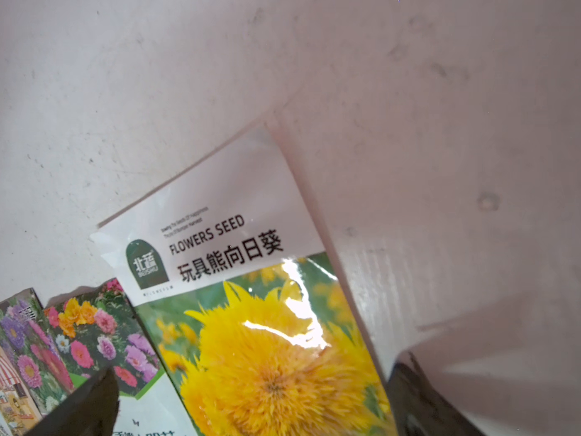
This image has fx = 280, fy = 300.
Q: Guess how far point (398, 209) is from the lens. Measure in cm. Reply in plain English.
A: 8.7 cm or so.
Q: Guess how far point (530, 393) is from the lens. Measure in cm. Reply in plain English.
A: 8.9 cm or so.
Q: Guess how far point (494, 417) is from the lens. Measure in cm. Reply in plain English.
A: 9.5 cm or so.
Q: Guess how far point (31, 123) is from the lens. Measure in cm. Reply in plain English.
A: 12.9 cm or so.
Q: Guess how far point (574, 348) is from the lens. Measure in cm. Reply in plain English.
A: 8.3 cm or so.
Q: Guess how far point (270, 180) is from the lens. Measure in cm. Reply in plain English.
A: 9.7 cm or so.
